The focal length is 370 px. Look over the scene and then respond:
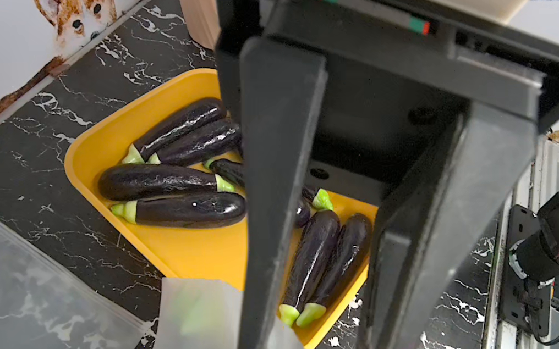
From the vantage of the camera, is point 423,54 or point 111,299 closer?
point 423,54

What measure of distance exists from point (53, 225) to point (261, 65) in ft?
1.546

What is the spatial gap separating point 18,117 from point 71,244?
0.670 feet

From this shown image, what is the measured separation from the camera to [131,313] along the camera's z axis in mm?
417

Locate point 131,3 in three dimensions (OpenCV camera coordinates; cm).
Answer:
(-25.9, -28.0, 73.8)

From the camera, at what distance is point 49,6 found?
58.9 cm

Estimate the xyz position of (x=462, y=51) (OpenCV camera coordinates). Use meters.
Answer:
(0.044, -0.027, 0.089)

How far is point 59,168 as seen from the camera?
513 millimetres

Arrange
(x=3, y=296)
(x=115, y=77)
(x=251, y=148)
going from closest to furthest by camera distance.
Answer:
1. (x=251, y=148)
2. (x=3, y=296)
3. (x=115, y=77)

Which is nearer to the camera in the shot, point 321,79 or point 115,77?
point 321,79

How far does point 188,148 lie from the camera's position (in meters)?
0.512

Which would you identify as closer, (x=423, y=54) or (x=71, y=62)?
(x=423, y=54)

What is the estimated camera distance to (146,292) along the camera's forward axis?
43.2cm

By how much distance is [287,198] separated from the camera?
8.0 cm

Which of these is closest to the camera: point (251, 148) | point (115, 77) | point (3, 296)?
point (251, 148)

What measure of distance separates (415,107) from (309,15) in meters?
0.032

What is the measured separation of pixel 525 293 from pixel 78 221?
0.597m

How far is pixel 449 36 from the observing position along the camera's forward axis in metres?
0.089

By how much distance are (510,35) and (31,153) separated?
569 mm

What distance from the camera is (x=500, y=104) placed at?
83 mm

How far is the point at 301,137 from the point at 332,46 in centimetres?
2.1

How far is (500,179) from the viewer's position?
8.1 centimetres

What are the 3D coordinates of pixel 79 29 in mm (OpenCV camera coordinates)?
(-309, -207, 652)
